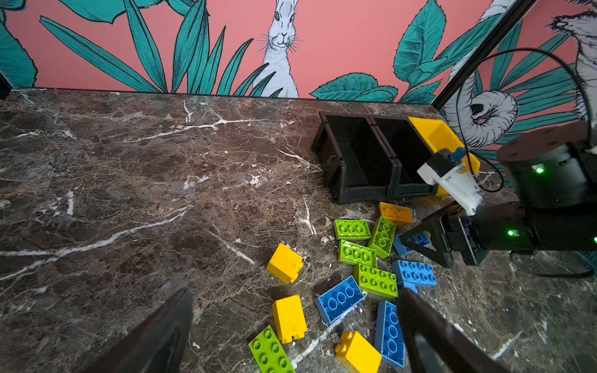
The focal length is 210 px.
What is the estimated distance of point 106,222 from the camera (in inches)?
11.60

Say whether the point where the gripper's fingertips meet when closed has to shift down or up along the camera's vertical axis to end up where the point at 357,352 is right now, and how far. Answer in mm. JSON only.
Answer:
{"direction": "down", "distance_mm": 145}

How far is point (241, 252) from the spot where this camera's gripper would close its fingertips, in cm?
24.0

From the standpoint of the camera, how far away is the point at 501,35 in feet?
2.092

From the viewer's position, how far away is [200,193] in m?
0.354

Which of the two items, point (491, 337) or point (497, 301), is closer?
point (491, 337)

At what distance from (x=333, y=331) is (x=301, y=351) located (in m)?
0.050

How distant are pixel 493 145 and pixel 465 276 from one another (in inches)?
20.75

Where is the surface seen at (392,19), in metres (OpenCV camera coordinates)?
(0.259, -0.386, 0.540)

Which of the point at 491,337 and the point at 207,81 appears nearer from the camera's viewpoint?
the point at 491,337

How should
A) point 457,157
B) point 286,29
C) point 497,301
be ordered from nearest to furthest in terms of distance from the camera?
point 457,157, point 497,301, point 286,29

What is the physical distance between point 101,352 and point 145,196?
0.604 ft

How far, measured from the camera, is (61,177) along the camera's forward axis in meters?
0.314

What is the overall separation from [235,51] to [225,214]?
35.6cm

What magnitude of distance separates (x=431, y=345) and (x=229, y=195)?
13.11 inches

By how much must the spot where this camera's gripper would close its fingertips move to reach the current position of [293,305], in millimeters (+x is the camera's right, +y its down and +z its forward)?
(2, 98, 170)

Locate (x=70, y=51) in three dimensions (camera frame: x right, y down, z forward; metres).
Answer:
(-0.416, -0.224, 0.390)

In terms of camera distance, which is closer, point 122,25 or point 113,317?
point 113,317

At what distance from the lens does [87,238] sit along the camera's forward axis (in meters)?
0.278

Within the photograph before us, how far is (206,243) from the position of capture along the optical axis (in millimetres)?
311

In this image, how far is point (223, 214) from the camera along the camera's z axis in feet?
1.125

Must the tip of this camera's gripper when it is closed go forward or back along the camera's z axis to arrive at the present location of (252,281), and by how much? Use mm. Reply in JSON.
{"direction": "forward", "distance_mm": 204}

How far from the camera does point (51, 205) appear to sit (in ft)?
0.949

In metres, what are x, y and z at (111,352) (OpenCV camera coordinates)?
(-0.053, 0.047, 0.061)

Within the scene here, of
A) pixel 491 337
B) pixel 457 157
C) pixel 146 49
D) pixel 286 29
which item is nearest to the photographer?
pixel 457 157

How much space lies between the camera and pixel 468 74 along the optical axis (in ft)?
2.355

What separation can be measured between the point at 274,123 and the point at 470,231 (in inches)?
16.06
